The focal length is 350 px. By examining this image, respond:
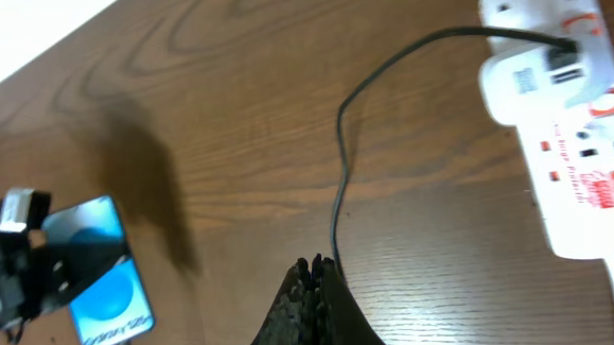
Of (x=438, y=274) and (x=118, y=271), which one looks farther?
(x=118, y=271)

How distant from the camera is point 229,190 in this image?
0.408 m

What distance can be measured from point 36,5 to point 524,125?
613mm

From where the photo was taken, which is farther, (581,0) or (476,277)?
(476,277)

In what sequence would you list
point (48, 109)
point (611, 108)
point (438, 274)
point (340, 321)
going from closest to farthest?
point (340, 321), point (611, 108), point (438, 274), point (48, 109)

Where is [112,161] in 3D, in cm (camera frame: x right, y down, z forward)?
(-28.9, -1.6, 50.3)

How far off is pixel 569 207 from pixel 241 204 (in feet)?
1.002

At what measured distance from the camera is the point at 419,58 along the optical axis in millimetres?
308

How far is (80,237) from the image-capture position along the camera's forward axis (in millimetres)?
359

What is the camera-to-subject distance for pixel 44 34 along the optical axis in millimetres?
534

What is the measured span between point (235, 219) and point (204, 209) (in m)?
0.050

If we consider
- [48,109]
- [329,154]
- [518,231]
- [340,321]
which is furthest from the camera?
[48,109]

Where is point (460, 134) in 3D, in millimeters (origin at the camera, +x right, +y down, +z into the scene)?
(132, -33, 296)

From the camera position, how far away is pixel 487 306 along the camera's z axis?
0.292 meters

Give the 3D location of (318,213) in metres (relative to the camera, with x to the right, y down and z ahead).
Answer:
(0.012, 0.043, 0.358)

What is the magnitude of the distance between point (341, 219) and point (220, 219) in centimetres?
15.7

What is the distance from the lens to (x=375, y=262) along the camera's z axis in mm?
333

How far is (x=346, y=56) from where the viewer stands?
1.110ft

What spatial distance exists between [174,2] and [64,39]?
0.830ft

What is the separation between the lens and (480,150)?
0.290 meters

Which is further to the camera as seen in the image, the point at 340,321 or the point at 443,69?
the point at 443,69

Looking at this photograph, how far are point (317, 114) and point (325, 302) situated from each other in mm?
296

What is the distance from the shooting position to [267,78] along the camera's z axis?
37.9 cm
